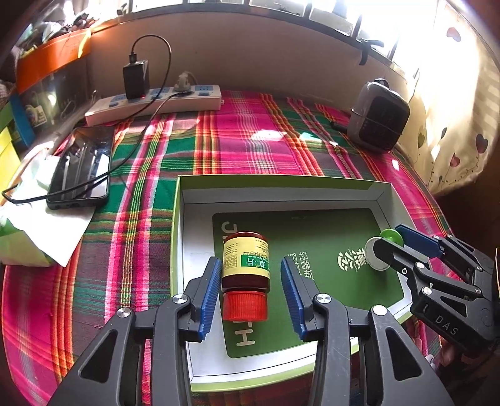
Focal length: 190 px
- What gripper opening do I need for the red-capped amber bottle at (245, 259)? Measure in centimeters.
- The red-capped amber bottle at (245, 259): about 2.8 centimeters.
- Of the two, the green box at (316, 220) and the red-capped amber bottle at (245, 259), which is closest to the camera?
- Looks like the red-capped amber bottle.
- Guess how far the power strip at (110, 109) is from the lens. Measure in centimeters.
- Around 22.4 centimeters.
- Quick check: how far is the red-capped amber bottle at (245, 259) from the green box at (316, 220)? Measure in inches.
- Approximately 3.9 inches.
